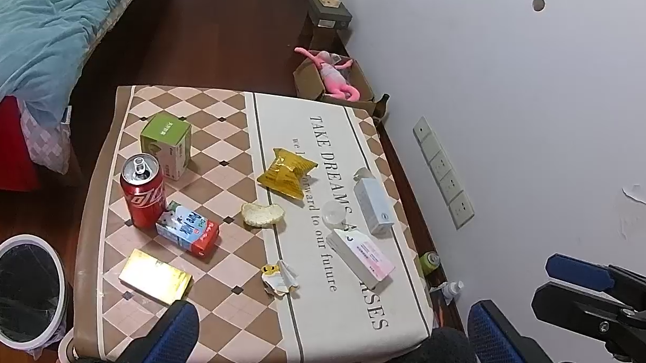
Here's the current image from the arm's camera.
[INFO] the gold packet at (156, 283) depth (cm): 39.8
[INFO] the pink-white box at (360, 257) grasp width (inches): 2.2
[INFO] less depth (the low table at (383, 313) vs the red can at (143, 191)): red can
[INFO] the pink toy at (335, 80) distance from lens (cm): 131.1
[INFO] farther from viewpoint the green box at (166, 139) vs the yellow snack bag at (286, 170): yellow snack bag
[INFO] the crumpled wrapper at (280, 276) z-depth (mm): 477
